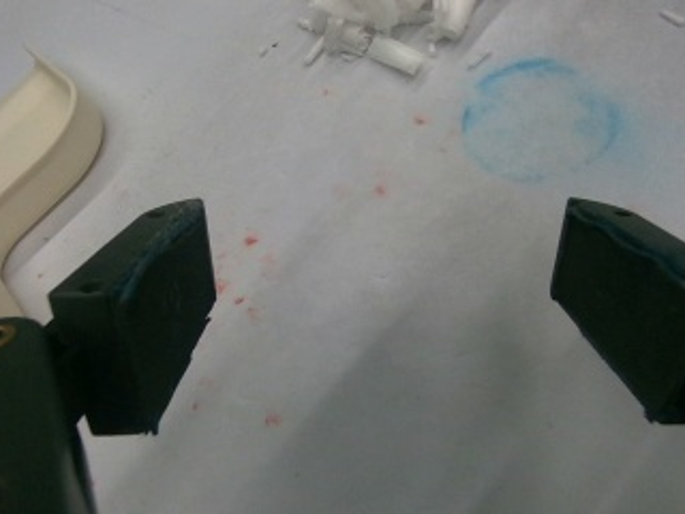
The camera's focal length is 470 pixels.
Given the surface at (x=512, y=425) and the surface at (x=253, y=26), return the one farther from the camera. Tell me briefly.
I think the surface at (x=253, y=26).
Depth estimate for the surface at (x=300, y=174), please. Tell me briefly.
16.2 centimeters.
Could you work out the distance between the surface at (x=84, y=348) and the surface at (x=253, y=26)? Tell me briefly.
I'd say 18.5 centimeters.
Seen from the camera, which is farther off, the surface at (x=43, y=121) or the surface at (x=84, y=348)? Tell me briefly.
The surface at (x=43, y=121), it's more distant.
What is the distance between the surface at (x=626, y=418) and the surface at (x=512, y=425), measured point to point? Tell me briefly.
That's roughly 2.4 centimeters.
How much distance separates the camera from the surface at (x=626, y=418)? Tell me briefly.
9.9 centimeters from the camera.
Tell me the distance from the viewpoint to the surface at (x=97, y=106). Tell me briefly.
Maybe 22.3 centimeters.
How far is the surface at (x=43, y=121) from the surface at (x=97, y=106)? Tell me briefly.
I get 2.9 centimeters.
